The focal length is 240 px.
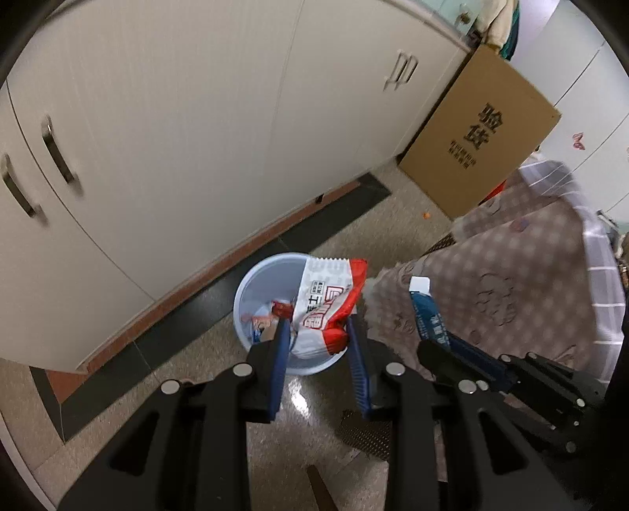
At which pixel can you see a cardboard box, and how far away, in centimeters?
[484,130], 73.1 centimeters

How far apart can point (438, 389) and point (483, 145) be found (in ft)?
3.702

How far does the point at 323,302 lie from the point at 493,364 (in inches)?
4.14

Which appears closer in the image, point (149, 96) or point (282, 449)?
point (149, 96)

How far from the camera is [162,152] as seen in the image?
26.8cm

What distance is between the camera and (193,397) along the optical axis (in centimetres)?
6.7

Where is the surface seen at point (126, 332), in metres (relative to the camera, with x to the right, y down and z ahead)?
(-0.563, 0.209, 0.535)

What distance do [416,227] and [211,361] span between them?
37.88 inches

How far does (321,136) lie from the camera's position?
21.12 inches

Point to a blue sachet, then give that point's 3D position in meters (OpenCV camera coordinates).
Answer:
(427,315), at (0.066, 0.032, 0.132)

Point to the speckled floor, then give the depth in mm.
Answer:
(189, 354), 587 mm

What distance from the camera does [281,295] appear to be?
2.211 ft

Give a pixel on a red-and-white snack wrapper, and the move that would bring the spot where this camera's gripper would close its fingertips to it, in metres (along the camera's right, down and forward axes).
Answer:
(328, 303), offset (0.007, -0.012, 0.002)

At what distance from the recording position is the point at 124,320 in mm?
485

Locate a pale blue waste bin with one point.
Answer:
(252, 291)

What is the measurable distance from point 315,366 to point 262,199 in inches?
16.44

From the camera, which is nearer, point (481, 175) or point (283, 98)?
point (283, 98)

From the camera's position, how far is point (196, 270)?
0.614 meters

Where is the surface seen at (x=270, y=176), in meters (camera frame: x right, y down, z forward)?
(-0.106, -0.201, 0.536)

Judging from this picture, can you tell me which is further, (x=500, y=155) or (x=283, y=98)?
(x=500, y=155)

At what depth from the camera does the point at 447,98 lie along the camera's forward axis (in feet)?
2.507

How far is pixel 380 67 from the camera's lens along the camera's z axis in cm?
41.9
